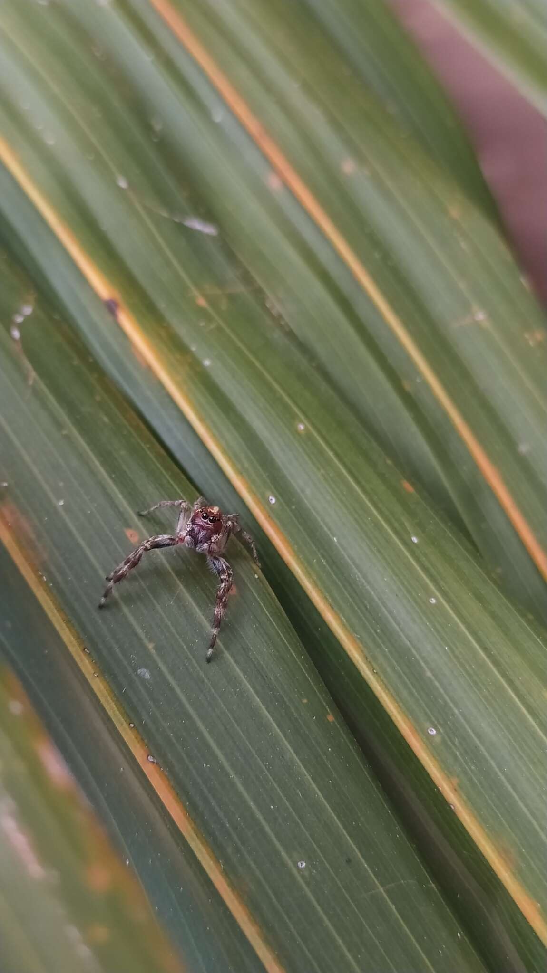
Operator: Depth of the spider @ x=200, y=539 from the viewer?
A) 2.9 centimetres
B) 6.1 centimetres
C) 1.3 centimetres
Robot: B
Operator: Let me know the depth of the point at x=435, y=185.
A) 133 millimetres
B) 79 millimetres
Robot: B
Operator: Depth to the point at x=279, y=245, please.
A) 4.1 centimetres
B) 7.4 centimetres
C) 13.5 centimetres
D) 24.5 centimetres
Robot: B
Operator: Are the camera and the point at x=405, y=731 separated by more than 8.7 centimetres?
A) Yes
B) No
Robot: B
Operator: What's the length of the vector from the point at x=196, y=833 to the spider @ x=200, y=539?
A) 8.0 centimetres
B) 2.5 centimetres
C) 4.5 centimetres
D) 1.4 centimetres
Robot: B
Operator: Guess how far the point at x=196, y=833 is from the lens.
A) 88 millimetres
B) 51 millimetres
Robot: B
